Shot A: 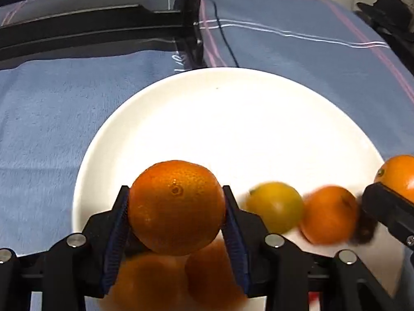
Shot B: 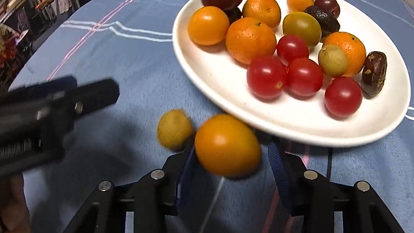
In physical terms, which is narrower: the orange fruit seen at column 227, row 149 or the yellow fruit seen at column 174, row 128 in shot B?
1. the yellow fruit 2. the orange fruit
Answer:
1
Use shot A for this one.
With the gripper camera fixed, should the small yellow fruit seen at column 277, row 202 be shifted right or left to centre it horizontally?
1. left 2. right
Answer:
1
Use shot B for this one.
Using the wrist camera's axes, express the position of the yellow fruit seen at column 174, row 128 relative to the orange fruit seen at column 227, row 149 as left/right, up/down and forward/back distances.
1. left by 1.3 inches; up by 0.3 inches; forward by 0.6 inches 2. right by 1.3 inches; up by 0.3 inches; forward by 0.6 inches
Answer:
1
